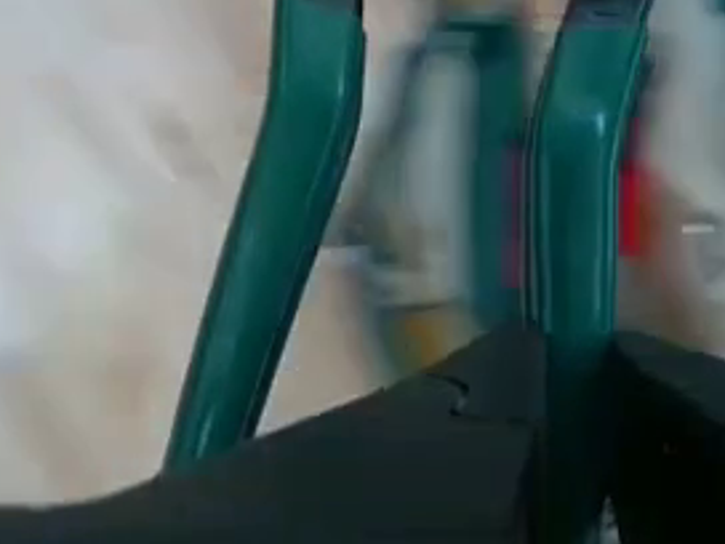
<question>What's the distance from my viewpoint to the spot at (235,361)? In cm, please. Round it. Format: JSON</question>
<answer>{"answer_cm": 10}</answer>
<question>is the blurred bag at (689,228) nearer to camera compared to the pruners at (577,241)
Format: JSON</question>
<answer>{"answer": false}</answer>
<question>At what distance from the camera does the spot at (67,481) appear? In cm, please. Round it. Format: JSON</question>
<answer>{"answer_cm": 33}</answer>
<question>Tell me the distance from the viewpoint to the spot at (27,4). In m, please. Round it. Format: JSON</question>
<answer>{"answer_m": 0.36}</answer>
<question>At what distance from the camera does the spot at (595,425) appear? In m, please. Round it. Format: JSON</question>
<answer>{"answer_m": 0.09}</answer>
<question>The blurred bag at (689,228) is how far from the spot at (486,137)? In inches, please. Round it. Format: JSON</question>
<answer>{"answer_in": 4}</answer>
